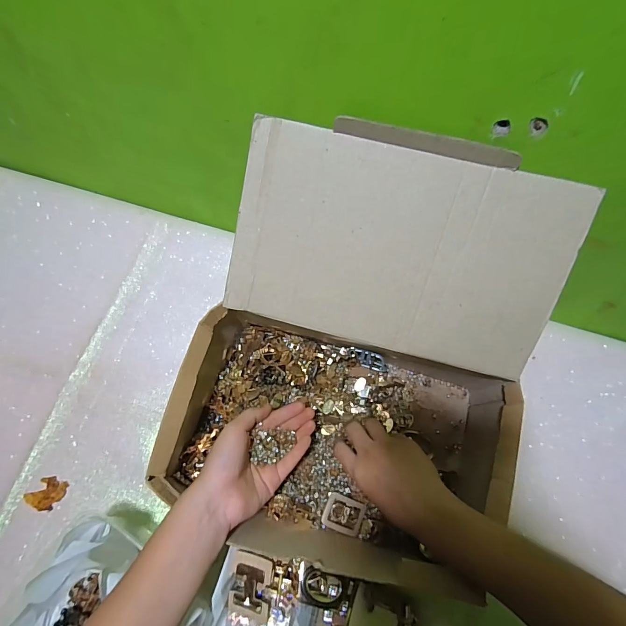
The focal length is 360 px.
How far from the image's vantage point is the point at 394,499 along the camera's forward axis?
32.4 cm

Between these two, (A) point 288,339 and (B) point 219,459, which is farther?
(A) point 288,339

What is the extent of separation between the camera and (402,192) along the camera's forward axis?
1.094 ft

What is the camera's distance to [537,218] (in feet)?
1.057

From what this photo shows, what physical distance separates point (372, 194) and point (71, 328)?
1.403 ft

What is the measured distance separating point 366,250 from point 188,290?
27.6cm

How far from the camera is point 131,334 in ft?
1.595

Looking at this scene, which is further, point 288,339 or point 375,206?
point 288,339

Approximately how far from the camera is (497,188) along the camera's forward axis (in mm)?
320

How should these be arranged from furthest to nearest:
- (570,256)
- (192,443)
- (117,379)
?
(117,379) → (192,443) → (570,256)

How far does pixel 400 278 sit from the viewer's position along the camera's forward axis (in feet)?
1.172

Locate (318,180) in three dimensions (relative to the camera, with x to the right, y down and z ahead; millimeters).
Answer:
(5, -127, 343)

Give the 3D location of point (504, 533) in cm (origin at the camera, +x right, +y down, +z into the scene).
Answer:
(14.8, 17.0, 27.8)

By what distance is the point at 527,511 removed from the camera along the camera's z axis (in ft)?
1.429

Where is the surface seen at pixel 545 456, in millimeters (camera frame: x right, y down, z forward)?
(289, 178, 446)

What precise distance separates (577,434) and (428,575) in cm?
28.2

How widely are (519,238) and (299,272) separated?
210 mm

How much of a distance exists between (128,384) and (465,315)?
16.29 inches

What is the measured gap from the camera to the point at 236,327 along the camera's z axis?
1.527 ft

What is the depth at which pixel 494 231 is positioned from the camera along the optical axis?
0.332m

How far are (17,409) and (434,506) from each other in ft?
1.603

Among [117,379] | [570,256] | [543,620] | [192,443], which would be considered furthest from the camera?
[117,379]

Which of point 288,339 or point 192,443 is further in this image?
point 288,339
